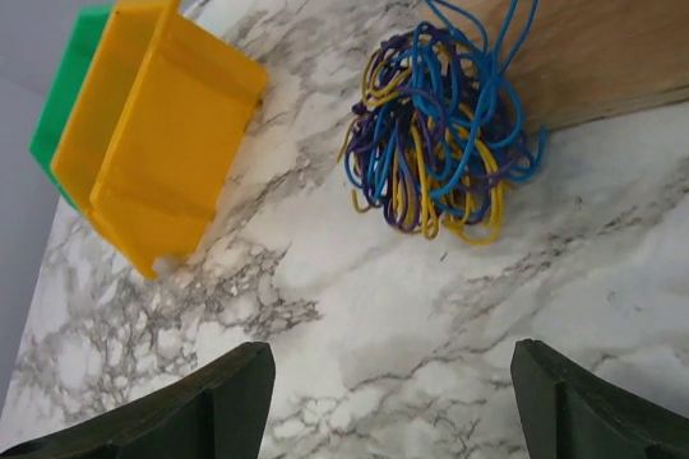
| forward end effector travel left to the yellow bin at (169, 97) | 21.8 cm |
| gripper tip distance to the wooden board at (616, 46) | 13.7 cm |
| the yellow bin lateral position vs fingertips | Left by 14.7 cm |
